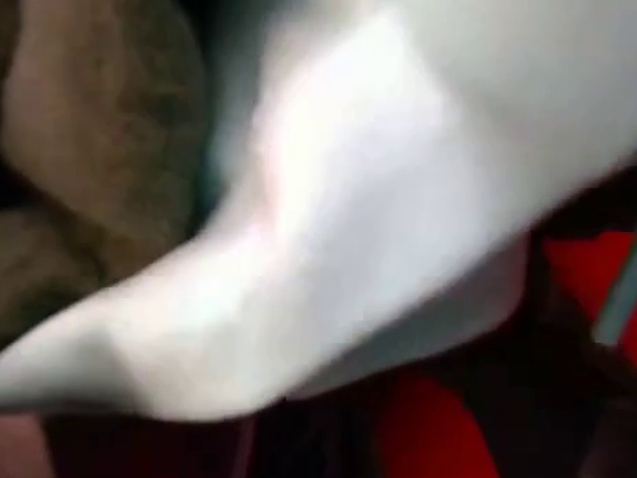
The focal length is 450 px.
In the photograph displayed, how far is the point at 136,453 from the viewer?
0.05 m

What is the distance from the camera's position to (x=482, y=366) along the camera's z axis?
8.9 cm

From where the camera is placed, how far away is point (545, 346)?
0.08 metres

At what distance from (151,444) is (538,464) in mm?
61

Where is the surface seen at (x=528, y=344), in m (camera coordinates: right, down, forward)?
(0.037, 0.018, 0.078)

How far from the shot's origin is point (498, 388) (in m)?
0.08

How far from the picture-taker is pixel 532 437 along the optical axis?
2.92 inches

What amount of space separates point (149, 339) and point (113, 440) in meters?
0.02

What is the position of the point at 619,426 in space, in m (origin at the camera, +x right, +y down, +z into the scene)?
(0.038, 0.024, 0.057)

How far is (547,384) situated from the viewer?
70mm

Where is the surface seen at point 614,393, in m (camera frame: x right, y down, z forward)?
(0.040, 0.021, 0.061)

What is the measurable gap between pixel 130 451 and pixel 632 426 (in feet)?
0.19

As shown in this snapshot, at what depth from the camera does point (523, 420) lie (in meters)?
0.08

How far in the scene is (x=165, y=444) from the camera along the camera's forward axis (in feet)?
0.18

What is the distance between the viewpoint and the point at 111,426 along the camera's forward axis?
0.136ft
